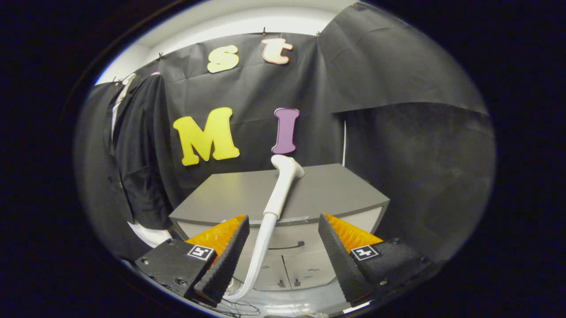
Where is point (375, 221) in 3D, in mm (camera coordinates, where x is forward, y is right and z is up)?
(258, 210, -167)

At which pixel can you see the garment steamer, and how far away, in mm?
(283, 183), 287 mm

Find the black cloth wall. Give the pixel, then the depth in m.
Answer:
(389, 88), 0.324 m

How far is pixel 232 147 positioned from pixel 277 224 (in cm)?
61.3

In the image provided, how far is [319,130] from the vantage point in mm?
765

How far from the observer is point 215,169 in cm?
73.4

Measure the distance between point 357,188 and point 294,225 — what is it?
0.590 feet

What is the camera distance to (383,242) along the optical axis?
0.066m

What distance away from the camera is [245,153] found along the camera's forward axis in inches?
29.77

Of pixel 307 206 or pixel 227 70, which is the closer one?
pixel 307 206

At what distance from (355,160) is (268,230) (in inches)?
26.17

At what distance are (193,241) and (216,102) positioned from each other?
78.4 centimetres

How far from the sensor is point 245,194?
318mm

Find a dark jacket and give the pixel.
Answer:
(141, 154)

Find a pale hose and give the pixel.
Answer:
[258, 256]

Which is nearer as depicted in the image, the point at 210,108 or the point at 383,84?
the point at 383,84

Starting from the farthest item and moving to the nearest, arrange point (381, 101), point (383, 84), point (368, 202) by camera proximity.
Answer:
point (381, 101) > point (383, 84) > point (368, 202)

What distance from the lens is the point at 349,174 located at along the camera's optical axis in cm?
39.3

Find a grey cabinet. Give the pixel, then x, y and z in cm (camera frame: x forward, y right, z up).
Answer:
(230, 194), at (32.1, -14.0, -9.5)

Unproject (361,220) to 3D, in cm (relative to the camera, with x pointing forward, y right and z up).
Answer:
(24.5, 15.8, -14.5)

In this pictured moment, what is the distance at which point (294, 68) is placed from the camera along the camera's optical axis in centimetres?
65.5

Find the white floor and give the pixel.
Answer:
(150, 236)

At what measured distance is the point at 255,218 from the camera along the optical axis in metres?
0.227
